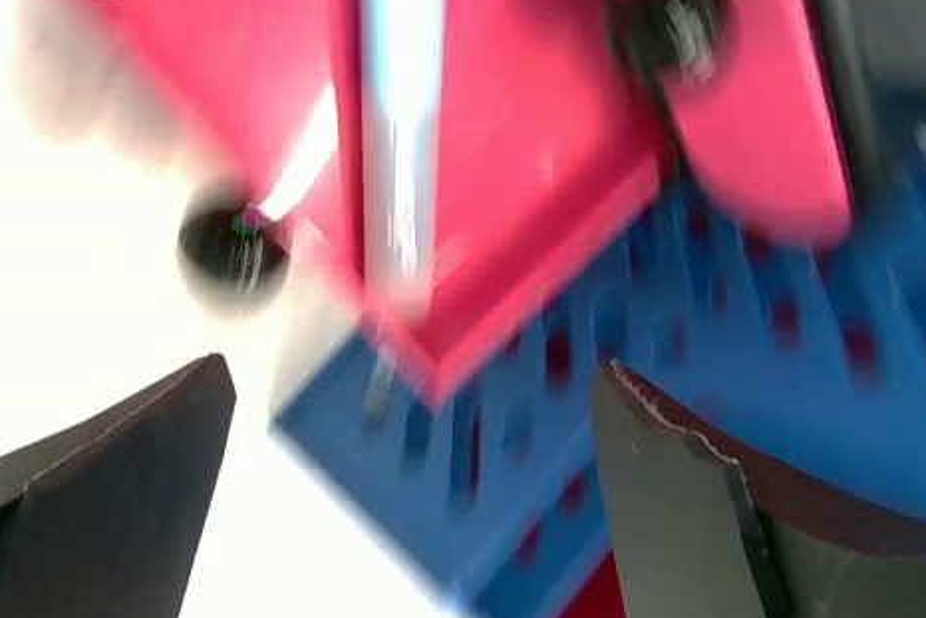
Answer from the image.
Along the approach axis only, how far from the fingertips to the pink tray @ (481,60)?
14.0 cm
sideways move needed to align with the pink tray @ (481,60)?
Right 1.9 cm
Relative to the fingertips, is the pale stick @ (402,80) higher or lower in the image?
Higher
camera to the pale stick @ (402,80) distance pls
22.3 cm
